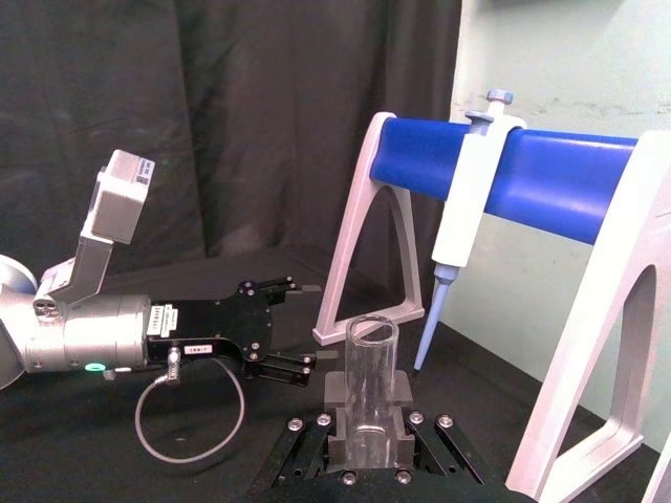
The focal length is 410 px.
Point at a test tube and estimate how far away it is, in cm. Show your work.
Position in the image: (373, 397)
Edge pixels: (346, 391), (392, 391)
Span in pixels = 392 − 346 = 46 px
Physical span ≈ 1.6 cm
Distance from the camera = focal length × physical span / span in pixels = 410 × 1.6 / 46 = 14.3 cm
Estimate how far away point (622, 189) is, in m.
0.244
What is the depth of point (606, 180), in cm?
26.1
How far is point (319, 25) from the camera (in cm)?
71.3
